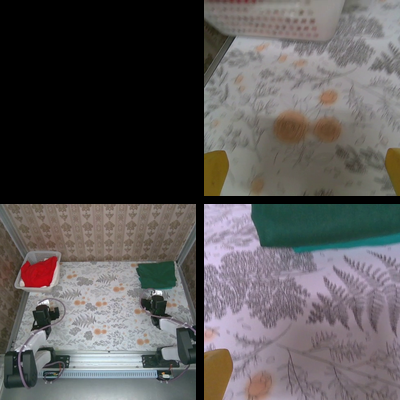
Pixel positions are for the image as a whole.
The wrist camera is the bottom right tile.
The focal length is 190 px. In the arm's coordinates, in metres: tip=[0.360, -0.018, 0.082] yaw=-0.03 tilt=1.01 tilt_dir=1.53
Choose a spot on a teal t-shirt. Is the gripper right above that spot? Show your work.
Teal t-shirt: pixel (375, 240)
Where the gripper would land: (322, 374)
Gap right in the picture ≈ 0.064 m
Gap up in the picture ≈ 0.139 m
Picture right, in the arm's axes = (cos(yaw), sin(yaw)) = (cos(-0.03), sin(-0.03)) = (1.000, -0.030)
Picture up, in the arm's axes = (-sin(yaw), cos(yaw)) = (0.030, 1.000)
Move = gap right · picture right + gap up · picture up = 0.064 · (1.000, -0.030) + 0.139 · (0.030, 1.000) = (0.068, 0.137) m
Target = tip + move = (0.360, -0.018) + (0.068, 0.137) = (0.428, 0.119) m
Length of the move = √(0.068² + 0.137²) = 0.153 m
Lined up (within 0.02 m)? 0.153 ≥ 0.02, so no
